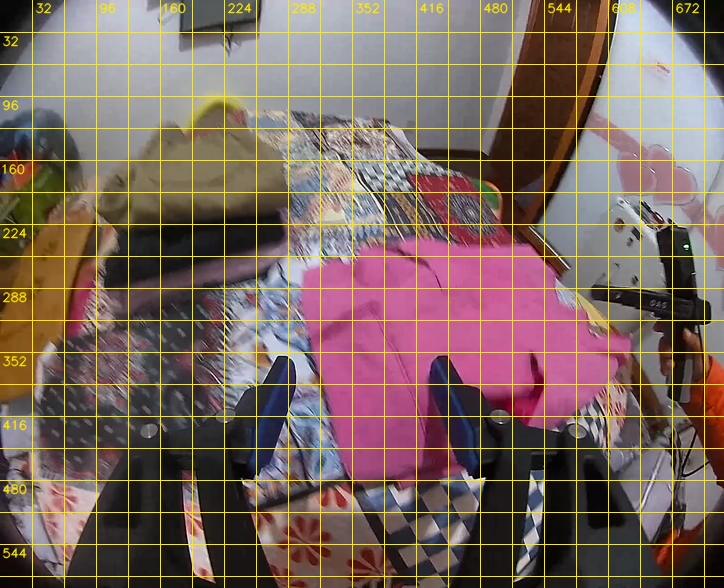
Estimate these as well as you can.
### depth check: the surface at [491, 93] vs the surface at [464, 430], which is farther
I'd go with the surface at [491, 93].

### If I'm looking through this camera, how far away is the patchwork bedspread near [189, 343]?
The camera is 24.1 cm from the patchwork bedspread near [189, 343].

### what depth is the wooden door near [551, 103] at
I'd say 129.4 cm.

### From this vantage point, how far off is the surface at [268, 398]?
Looks like 8.6 cm.

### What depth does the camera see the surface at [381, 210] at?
Somewhere near 39.3 cm.

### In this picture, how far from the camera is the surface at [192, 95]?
Depth: 95.6 cm.

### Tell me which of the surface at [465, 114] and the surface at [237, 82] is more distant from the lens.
That's the surface at [465, 114].

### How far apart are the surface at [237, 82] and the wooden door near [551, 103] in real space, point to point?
Roughly 203.6 cm.

